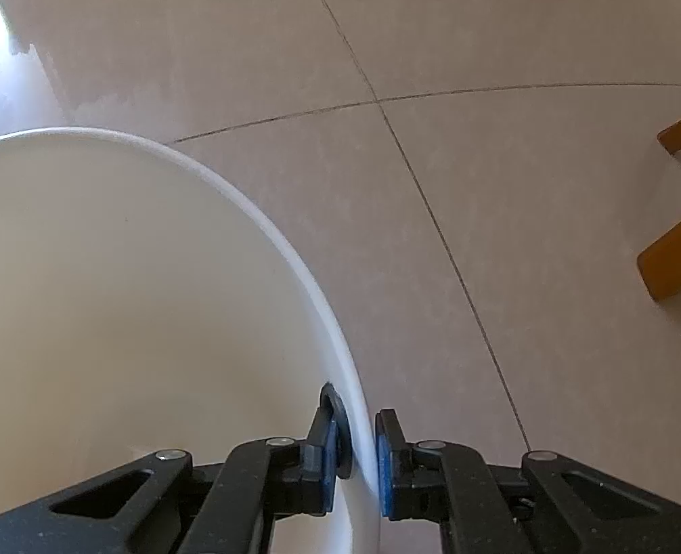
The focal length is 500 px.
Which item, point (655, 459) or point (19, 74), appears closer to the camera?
point (655, 459)

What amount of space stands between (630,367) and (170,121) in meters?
0.568

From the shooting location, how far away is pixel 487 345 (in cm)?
46.8

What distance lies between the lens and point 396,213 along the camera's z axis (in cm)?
50.8

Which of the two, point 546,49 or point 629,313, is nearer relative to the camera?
point 629,313

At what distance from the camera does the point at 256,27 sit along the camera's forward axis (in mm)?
581

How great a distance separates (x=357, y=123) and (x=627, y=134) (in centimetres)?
39.3

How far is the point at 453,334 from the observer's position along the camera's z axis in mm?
469

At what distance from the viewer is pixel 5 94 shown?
50.4cm

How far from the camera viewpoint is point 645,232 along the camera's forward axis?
1.807 feet

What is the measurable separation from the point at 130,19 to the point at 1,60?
0.629 feet

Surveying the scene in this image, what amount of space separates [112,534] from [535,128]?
2.072 ft

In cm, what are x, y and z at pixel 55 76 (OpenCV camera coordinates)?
(-35.7, -25.2, 52.0)

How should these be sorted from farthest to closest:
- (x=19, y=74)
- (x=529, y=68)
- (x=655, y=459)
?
(x=529, y=68), (x=19, y=74), (x=655, y=459)

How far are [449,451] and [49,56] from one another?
2.225ft

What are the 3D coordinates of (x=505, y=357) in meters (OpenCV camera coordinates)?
(0.159, 0.077, 0.466)

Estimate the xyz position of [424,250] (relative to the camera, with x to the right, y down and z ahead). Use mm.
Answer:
(83, -26, 496)

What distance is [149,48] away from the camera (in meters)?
0.549

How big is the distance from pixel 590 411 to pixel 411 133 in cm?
35.7

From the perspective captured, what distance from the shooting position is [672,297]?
0.522 metres

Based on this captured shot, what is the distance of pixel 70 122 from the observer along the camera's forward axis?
1.629 feet

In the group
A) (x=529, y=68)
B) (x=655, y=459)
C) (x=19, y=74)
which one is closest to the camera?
(x=655, y=459)

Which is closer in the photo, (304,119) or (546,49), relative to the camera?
(304,119)
